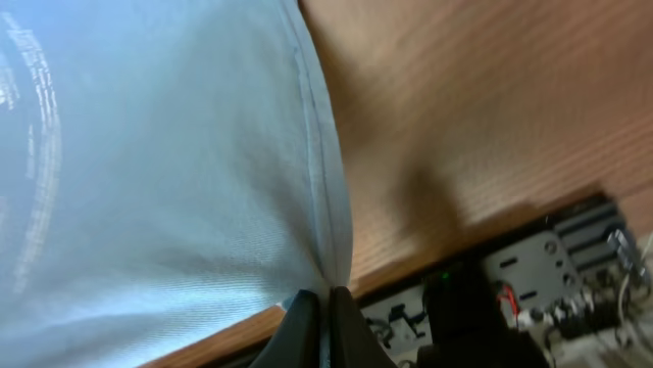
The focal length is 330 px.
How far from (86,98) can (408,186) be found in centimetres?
31.2

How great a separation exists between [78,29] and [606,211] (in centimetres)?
47.6

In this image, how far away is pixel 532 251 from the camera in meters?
0.296

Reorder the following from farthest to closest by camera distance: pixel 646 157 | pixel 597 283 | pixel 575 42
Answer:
pixel 597 283
pixel 646 157
pixel 575 42

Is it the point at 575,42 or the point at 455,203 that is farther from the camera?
the point at 455,203

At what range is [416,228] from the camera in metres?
0.322

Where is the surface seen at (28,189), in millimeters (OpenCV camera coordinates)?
(-293, 7, 325)

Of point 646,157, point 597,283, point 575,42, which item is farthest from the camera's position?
point 597,283

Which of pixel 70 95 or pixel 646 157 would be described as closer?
pixel 646 157

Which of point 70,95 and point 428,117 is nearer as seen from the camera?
point 428,117

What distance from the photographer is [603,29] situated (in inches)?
9.48

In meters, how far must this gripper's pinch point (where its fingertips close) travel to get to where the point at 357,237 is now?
0.245

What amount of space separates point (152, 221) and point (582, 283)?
39.8 cm

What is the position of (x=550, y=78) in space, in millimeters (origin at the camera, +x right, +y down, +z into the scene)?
(178, -82, 258)

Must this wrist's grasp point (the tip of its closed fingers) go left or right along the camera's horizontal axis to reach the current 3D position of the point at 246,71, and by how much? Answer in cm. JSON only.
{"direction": "left", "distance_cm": 6.6}

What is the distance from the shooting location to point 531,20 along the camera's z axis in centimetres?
24.6

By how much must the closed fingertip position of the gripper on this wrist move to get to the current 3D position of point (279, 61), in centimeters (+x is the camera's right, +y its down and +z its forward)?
(-3.7, -13.6, 18.2)

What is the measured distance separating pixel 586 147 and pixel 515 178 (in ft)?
0.188

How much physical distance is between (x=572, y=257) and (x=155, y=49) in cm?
40.9

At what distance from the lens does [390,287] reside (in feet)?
1.082

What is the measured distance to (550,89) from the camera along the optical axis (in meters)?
0.260

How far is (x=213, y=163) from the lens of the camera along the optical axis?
294 millimetres

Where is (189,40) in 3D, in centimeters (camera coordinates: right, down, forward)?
(-11.5, -12.2, 28.3)

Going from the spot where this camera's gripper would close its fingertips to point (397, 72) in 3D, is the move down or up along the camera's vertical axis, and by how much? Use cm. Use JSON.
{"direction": "up", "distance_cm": 12.7}

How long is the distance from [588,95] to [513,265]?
0.158 metres

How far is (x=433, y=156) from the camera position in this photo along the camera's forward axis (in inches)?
11.64

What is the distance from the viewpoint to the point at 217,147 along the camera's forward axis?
0.293 metres
